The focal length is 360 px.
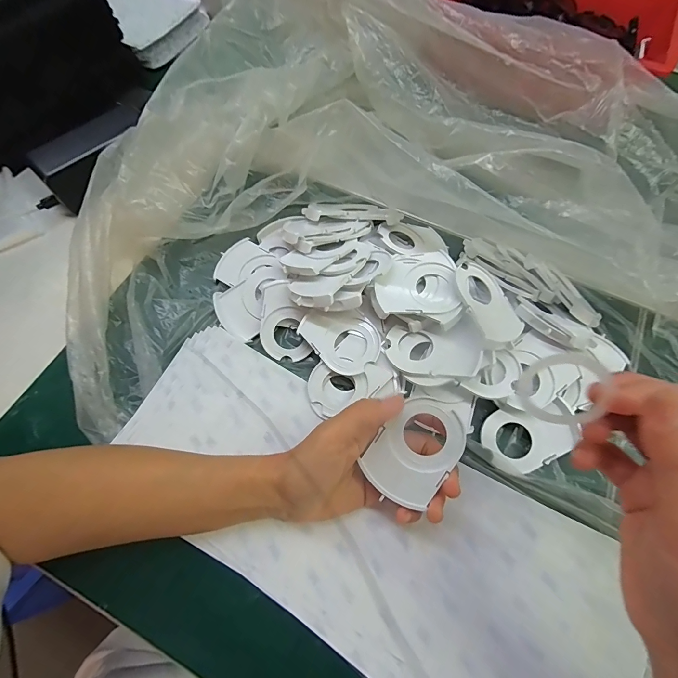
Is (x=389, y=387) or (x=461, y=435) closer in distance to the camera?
(x=461, y=435)

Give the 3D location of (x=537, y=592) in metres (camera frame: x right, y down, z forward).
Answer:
(0.147, 0.188, 0.264)

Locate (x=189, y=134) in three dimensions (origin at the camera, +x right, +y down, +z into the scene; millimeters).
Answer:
(-143, -195, 340)

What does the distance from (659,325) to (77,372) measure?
0.53 meters

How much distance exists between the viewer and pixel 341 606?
257mm

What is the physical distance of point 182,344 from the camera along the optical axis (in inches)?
13.27

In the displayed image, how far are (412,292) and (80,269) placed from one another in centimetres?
29.6

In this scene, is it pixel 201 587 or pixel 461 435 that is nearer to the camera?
pixel 461 435

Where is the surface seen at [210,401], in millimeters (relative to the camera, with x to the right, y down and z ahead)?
(-114, 56, 316)

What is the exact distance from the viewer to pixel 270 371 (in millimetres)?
326

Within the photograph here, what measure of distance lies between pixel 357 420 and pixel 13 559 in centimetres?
24.5

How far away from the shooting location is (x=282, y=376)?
1.068ft

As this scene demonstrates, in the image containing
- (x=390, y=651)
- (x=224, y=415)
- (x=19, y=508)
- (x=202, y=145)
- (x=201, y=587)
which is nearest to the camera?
(x=19, y=508)

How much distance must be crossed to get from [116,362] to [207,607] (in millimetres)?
327

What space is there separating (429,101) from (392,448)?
33.2cm

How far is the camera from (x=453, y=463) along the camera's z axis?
0.25 m

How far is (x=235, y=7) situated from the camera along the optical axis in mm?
343

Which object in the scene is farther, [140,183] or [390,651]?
[140,183]

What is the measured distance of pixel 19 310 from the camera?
0.37 metres

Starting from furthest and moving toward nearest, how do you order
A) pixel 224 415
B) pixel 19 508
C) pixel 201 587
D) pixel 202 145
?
pixel 201 587, pixel 202 145, pixel 224 415, pixel 19 508

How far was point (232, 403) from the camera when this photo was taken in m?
0.32

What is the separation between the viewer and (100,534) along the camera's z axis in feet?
0.79

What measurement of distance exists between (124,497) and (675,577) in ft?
0.98
